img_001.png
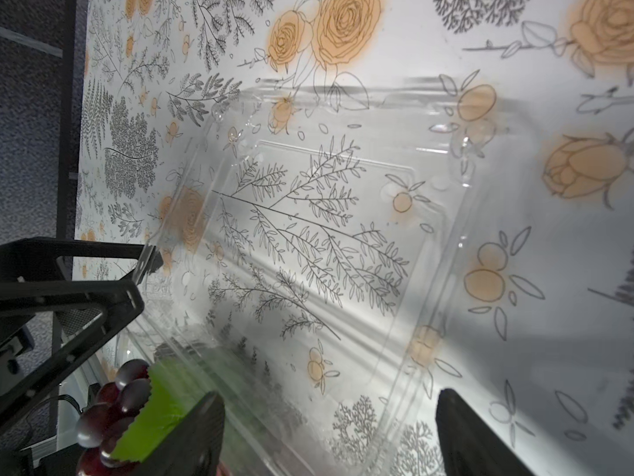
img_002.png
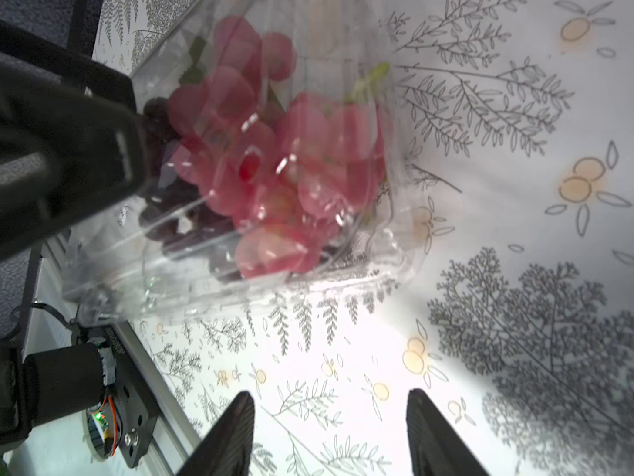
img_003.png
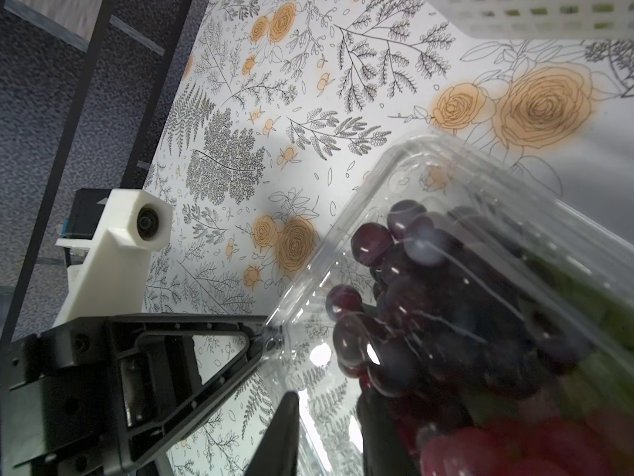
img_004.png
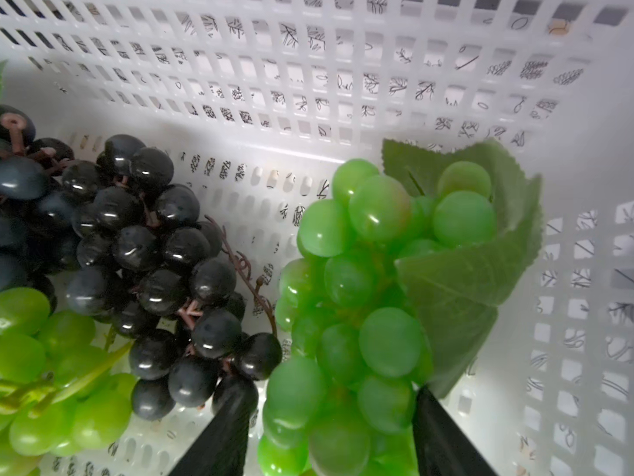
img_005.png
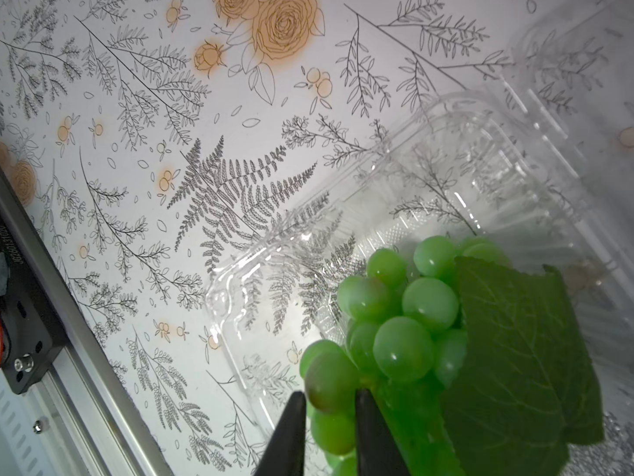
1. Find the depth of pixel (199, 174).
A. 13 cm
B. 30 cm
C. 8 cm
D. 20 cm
D.
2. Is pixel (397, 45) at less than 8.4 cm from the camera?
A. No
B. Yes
A.
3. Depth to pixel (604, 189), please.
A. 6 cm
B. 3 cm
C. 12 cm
C.
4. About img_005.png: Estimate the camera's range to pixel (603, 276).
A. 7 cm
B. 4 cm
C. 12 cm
C.
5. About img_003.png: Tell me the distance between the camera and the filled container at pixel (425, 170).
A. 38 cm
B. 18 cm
B.
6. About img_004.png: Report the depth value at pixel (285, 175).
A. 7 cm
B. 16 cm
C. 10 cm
B.
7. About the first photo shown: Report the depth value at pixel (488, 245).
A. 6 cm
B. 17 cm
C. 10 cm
C.
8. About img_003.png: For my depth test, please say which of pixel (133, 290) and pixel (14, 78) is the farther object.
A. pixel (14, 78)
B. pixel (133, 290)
A.
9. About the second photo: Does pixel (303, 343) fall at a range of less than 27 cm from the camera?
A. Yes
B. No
A.
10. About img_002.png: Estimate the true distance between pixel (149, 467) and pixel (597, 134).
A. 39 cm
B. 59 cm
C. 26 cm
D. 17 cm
A.
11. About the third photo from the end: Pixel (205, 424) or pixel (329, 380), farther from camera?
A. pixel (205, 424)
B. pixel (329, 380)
A.
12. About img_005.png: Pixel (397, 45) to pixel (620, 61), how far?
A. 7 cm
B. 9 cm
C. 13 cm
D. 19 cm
B.
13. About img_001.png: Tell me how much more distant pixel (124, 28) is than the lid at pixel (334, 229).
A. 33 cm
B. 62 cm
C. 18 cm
C.
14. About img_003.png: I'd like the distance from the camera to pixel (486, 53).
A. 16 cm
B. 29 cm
A.
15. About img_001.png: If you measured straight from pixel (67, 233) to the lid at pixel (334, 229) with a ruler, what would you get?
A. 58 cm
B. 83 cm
A.
